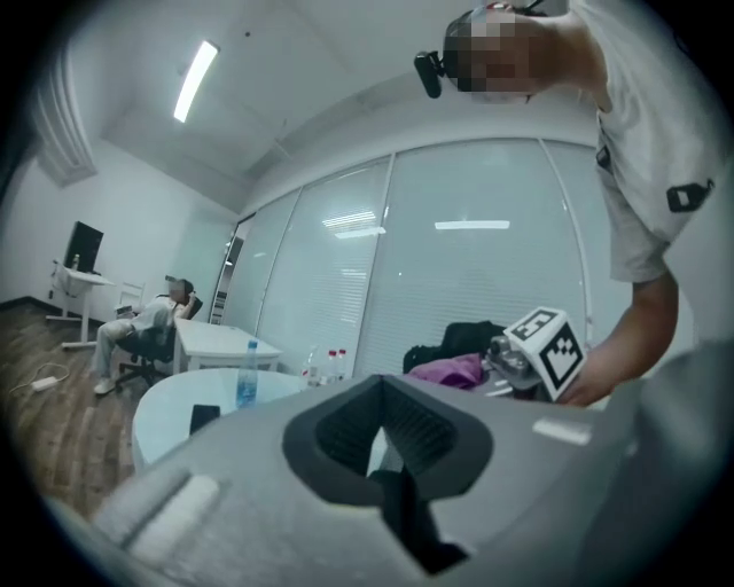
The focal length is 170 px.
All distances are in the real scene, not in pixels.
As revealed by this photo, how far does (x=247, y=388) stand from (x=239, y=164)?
13.400 feet

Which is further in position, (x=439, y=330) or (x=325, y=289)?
(x=325, y=289)

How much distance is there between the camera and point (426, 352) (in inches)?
22.53

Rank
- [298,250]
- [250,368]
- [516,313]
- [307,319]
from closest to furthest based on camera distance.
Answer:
[250,368]
[516,313]
[307,319]
[298,250]

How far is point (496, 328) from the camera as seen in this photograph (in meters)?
0.555

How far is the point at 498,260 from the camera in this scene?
28.68 inches

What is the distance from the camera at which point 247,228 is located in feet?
8.788

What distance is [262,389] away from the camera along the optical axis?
0.603m

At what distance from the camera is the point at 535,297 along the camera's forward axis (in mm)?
614

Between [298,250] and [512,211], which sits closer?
[512,211]

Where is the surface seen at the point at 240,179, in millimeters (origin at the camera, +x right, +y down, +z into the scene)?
(-2679, -2258, 2627)

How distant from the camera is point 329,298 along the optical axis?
3.691ft

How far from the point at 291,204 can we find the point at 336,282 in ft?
4.363

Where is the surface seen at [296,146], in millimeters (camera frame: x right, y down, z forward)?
(-1255, -2380, 2211)

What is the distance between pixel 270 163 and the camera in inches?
101.12

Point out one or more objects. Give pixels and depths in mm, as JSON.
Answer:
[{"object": "cloth", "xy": [451, 372], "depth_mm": 179}]

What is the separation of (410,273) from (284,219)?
1606 millimetres

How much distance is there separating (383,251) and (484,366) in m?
0.901
